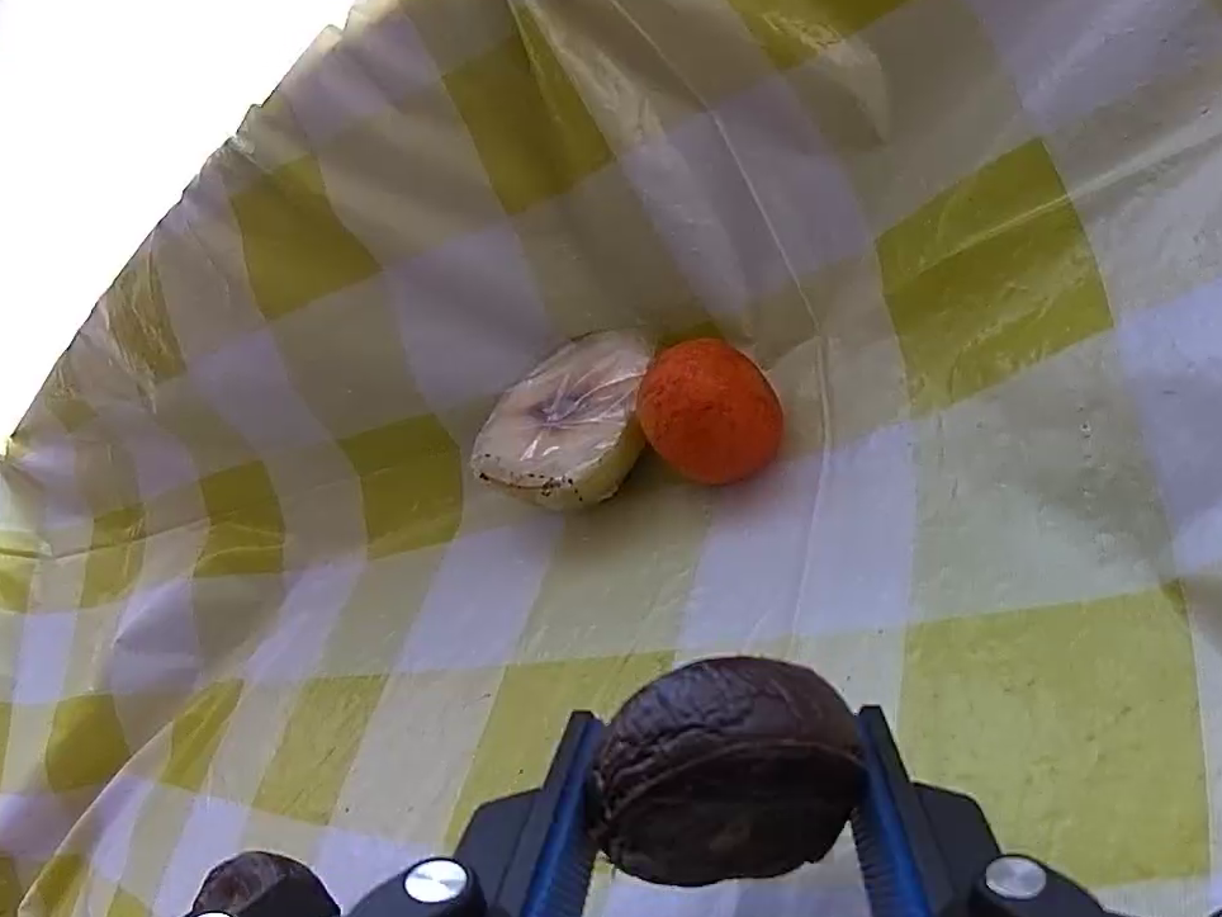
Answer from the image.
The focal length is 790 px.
1. Exceeds 2.3 in in width: the small orange fruit at x=711, y=411? (Y/N)
N
2. Nearer to camera: the yellow-and-white checked cloth at x=1178, y=417, or the small orange fruit at x=711, y=411?
the yellow-and-white checked cloth
